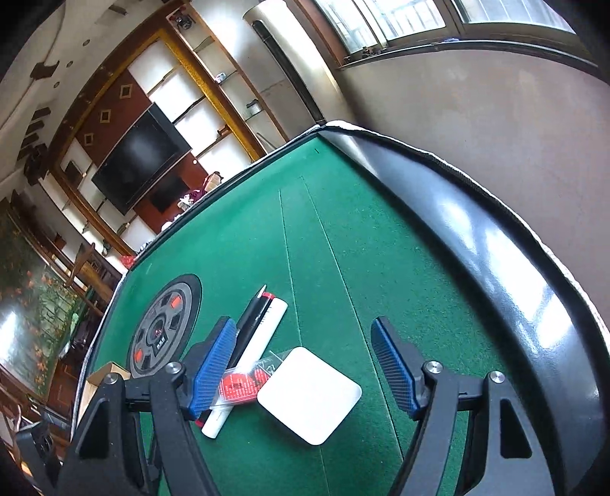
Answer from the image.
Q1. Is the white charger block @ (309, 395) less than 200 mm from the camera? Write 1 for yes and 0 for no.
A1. 1

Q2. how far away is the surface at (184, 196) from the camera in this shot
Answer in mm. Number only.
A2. 2340

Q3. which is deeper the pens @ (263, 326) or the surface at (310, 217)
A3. surface at (310, 217)

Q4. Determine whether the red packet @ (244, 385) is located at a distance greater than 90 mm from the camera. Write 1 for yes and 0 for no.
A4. 1

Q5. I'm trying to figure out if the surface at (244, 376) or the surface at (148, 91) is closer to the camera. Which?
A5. surface at (244, 376)

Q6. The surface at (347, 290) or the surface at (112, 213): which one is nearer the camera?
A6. surface at (347, 290)

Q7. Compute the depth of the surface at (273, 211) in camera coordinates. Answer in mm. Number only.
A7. 368

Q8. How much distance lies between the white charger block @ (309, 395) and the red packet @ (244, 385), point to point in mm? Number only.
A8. 64

